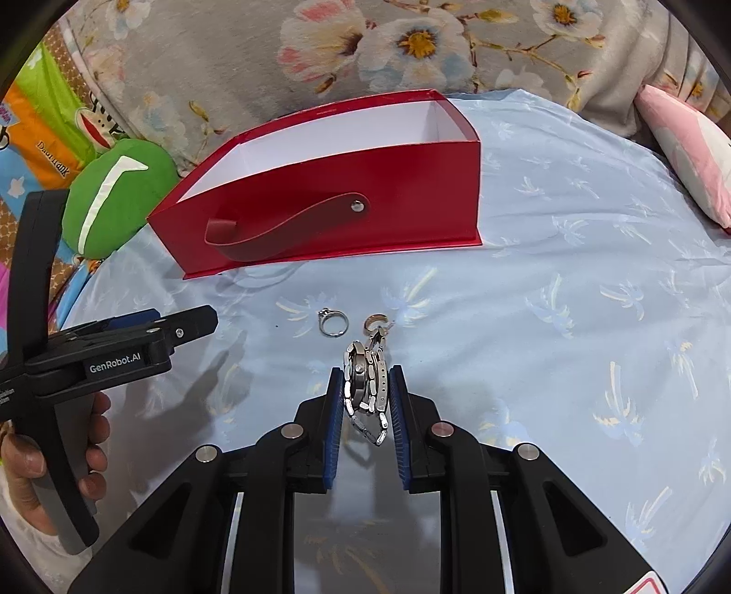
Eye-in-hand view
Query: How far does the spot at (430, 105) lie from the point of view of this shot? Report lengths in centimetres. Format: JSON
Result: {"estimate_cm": 32.2}
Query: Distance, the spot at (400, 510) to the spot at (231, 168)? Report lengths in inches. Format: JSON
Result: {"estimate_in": 18.5}
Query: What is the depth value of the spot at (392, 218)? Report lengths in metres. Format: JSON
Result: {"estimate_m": 0.218}
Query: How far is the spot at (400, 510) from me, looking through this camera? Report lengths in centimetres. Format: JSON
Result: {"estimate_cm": 11.6}
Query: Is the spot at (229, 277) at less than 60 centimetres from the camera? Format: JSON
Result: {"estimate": true}
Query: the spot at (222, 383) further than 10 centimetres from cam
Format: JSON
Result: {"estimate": true}
